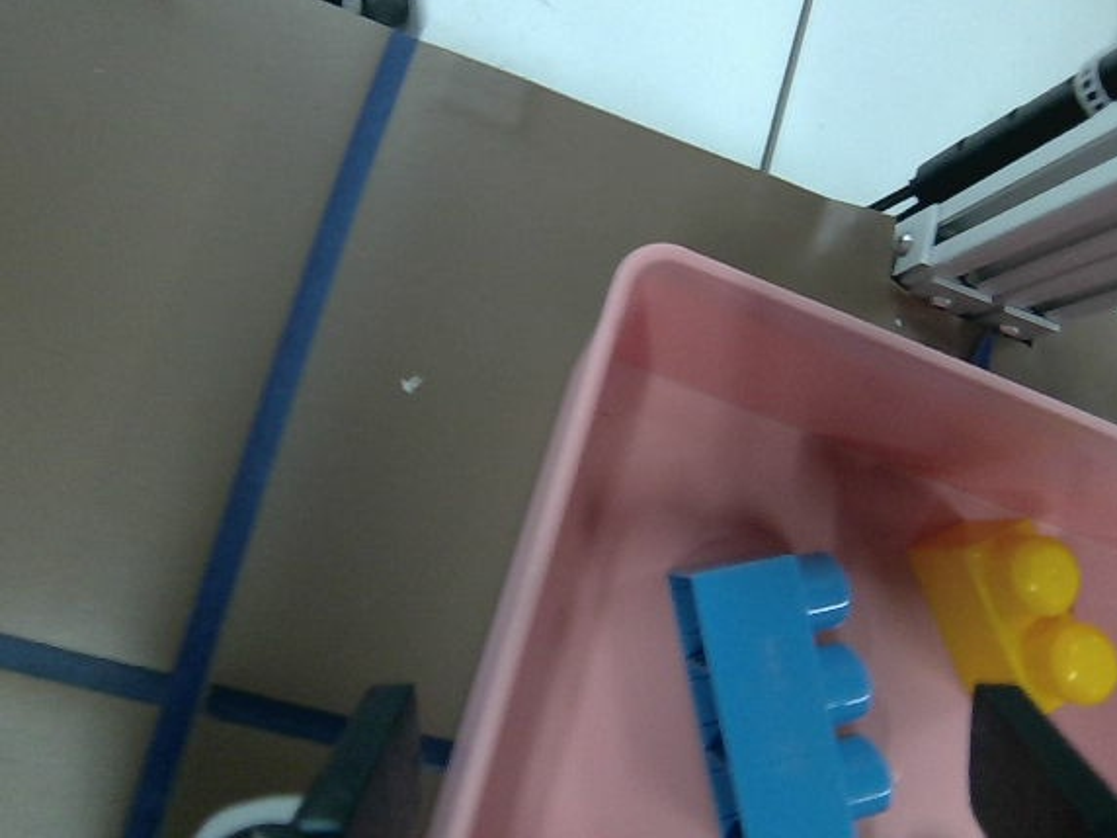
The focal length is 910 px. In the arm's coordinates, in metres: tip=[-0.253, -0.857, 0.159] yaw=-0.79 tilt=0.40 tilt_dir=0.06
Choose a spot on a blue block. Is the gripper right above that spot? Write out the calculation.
Blue block: at (774, 690)
Where the gripper would land: (545, 624)
Error right in the image ≈ 0.069 m
Error up in the image ≈ -0.021 m
Image right, in the arm's axes = (cos(yaw), sin(yaw)) = (cos(-0.79), sin(-0.79)) = (0.704, -0.710)
Image up, in the arm's axes = (-sin(yaw), cos(yaw)) = (0.710, 0.704)
Move = error right × image right + error up × image up = 0.069 × (0.704, -0.710) + (-0.021) × (0.710, 0.704) = (0.034, -0.064) m
Goal = tip + move = (-0.253, -0.857) + (0.034, -0.064) = (-0.219, -0.921) m
Distance to move = √(0.034² + (-0.064)²) = 0.072 m
Lined up (within 0.02 m)? 0.072 ≥ 0.02, so no
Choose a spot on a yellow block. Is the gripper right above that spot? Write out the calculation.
Yellow block: at (1000, 583)
Where the gripper would land: (545, 624)
Error right in the image ≈ 0.151 m
Error up in the image ≈ 0.012 m
Image right, in the arm's axes = (cos(yaw), sin(yaw)) = (cos(-0.79), sin(-0.79)) = (0.704, -0.710)
Image up, in the arm's axes = (-sin(yaw), cos(yaw)) = (0.710, 0.704)
Move = error right × image right + error up × image up = 0.151 × (0.704, -0.710) + 0.012 × (0.710, 0.704) = (0.115, -0.099) m
Goal = tip + move = (-0.253, -0.857) + (0.115, -0.099) = (-0.138, -0.956) m
Distance to move = √(0.115² + (-0.099)²) = 0.152 m
Lined up (within 0.02 m)? 0.152 ≥ 0.02, so no
